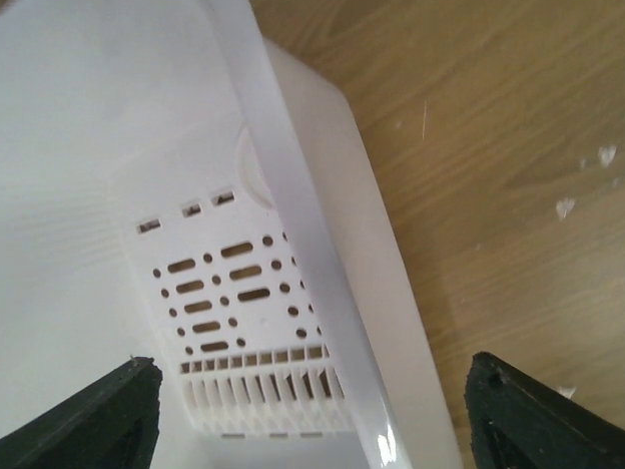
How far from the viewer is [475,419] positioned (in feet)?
0.293

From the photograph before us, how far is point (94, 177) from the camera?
293 mm

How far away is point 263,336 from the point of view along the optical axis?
12.05 inches

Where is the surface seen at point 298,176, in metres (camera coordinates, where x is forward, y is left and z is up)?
(0.110, 0.004, 0.016)

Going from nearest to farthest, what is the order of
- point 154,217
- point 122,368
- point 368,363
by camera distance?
point 122,368, point 368,363, point 154,217

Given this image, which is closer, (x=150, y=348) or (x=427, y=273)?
(x=427, y=273)

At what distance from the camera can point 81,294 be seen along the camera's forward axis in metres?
0.278

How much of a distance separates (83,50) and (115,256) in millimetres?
177

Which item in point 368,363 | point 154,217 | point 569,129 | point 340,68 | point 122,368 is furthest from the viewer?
point 154,217

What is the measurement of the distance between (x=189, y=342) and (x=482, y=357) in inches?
11.39

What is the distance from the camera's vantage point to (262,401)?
12.63 inches

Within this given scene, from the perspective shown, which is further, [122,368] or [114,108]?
[114,108]

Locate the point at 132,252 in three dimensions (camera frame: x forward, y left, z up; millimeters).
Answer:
(319, 147, -14)

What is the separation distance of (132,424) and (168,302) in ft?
0.858

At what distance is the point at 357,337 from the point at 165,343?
27.0cm

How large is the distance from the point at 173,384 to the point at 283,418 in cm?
10.0

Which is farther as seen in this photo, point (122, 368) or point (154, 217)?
point (154, 217)

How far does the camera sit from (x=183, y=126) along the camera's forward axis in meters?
0.277

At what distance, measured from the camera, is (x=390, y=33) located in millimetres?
239

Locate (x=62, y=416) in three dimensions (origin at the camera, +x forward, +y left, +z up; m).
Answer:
(0.064, 0.042, -0.030)

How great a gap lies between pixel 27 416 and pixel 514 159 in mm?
332

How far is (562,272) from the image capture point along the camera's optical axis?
235mm

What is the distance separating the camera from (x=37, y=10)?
142 mm
